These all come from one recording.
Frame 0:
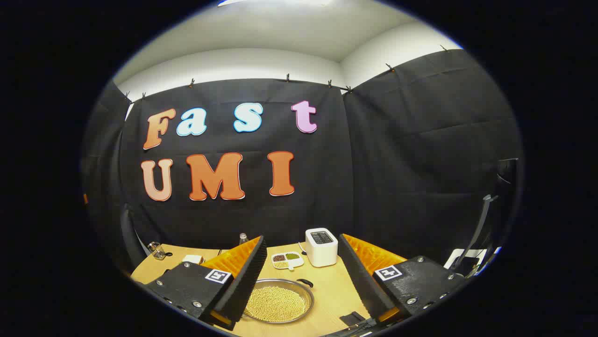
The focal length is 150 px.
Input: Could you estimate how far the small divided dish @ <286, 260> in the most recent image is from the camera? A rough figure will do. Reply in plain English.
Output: Looking through the camera, the small divided dish @ <286, 260> in the most recent image is about 0.58 metres away.
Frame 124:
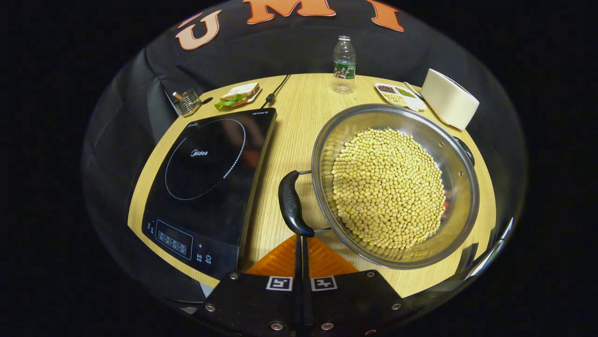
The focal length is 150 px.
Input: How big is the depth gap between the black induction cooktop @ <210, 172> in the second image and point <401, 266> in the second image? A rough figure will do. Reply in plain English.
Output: Along the viewing axis, the black induction cooktop @ <210, 172> in the second image lies beyond point <401, 266> in the second image by 0.11 metres.
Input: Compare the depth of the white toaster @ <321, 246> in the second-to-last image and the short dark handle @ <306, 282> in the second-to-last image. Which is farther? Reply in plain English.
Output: From the camera's viewpoint, the farther of the white toaster @ <321, 246> in the second-to-last image and the short dark handle @ <306, 282> in the second-to-last image is the white toaster.
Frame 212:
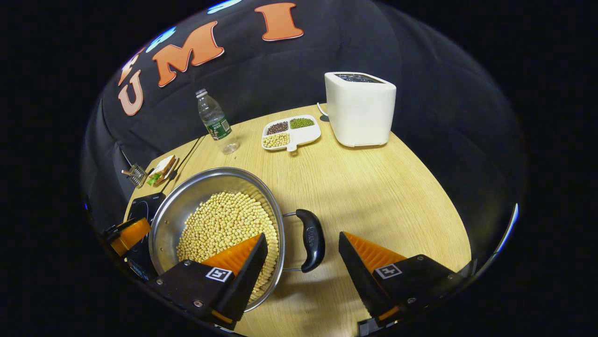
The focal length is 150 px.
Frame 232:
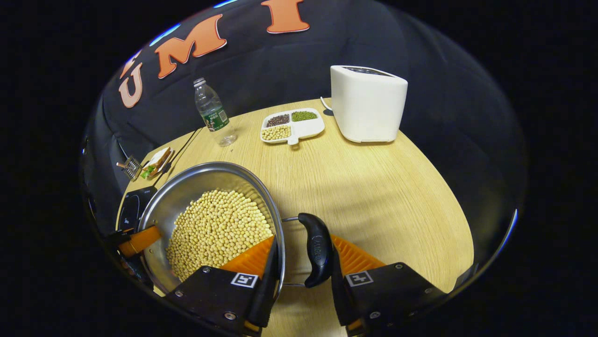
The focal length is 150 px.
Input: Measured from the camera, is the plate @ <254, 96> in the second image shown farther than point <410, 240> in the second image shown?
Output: yes
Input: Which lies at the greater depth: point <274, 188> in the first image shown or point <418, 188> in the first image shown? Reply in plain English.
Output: Between point <418, 188> in the first image shown and point <274, 188> in the first image shown, the one that lies farther from the camera is point <274, 188> in the first image shown.
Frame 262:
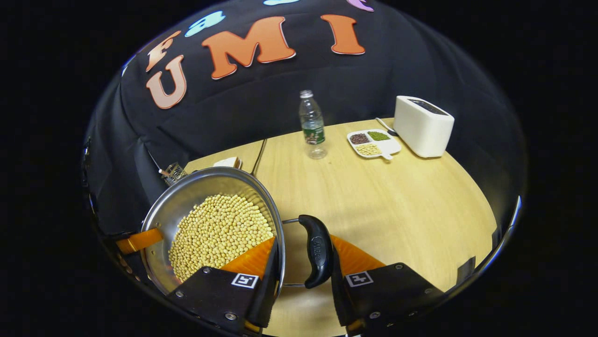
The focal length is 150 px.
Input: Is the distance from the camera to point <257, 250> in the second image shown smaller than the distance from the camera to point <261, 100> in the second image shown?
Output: yes
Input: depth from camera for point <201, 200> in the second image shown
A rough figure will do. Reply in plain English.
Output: Point <201, 200> in the second image shown lies at roughly 0.18 metres from the camera.
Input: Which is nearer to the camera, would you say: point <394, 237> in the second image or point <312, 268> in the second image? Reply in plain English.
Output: Of point <394, 237> in the second image and point <312, 268> in the second image, the shallower in depth is point <312, 268> in the second image.
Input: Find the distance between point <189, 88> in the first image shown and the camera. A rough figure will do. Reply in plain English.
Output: Measured from the camera, point <189, 88> in the first image shown is 0.63 metres away.
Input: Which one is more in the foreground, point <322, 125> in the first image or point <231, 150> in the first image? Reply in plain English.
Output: Comparing how far point <322, 125> in the first image and point <231, 150> in the first image are from the camera, the nearer is point <231, 150> in the first image.
